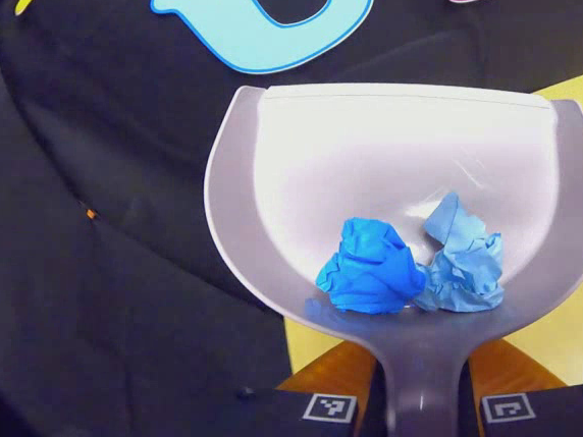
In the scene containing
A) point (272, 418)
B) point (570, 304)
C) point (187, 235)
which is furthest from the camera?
point (187, 235)

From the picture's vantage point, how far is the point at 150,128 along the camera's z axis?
627mm

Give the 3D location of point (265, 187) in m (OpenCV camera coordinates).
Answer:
(-0.015, -0.018, 0.176)

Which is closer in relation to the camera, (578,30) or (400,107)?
(400,107)

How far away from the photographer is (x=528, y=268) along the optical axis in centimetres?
12.0

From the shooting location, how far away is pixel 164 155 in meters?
0.686

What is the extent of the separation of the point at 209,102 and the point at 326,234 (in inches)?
21.09

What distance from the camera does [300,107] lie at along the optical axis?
0.578 feet

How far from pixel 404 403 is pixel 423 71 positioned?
24.35 inches

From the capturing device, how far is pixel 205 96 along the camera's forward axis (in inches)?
22.80

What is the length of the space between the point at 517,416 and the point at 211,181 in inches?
6.15

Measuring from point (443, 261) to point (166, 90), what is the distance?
2.009ft

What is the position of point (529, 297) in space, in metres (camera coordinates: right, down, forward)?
(0.094, 0.040, 0.104)

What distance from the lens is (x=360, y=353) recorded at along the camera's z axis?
112 millimetres

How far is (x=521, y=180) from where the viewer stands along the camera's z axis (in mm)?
132

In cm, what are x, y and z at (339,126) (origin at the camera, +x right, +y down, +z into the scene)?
(2.4, -5.5, 16.7)

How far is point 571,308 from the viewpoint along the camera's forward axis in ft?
1.034

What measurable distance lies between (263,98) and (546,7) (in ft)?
1.960

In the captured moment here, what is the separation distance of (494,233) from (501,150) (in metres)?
0.051

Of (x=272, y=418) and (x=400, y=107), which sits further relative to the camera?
(x=400, y=107)

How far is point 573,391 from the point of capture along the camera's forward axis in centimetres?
5.1

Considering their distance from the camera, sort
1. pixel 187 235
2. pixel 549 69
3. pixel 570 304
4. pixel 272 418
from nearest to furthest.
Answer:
pixel 272 418
pixel 570 304
pixel 549 69
pixel 187 235

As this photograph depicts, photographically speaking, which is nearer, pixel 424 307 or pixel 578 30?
pixel 424 307
